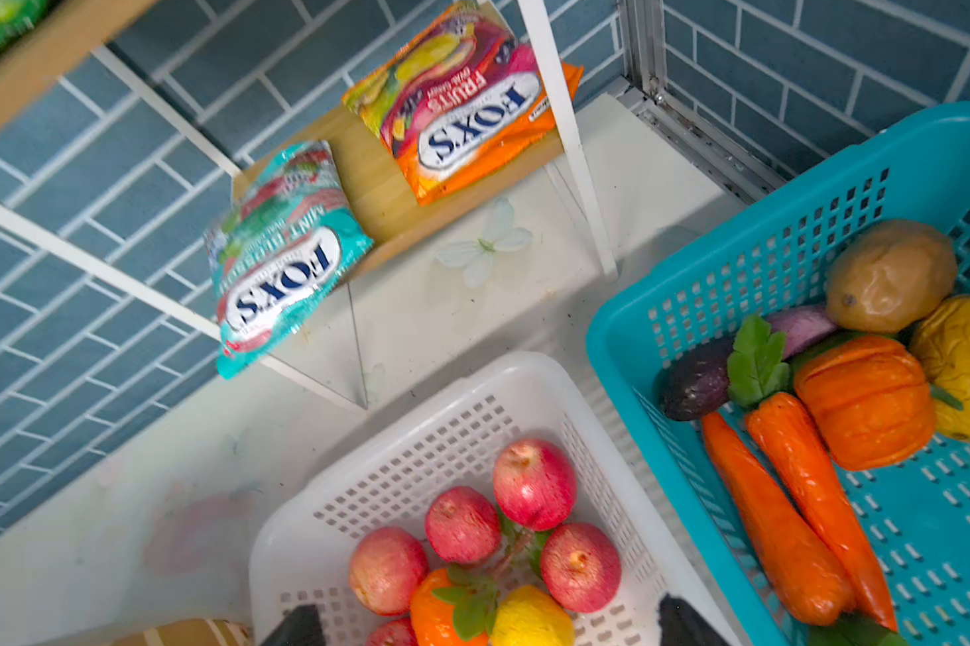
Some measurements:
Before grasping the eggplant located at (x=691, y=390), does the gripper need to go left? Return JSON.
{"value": false}

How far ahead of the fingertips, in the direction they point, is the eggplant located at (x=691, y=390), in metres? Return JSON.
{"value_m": 0.212}

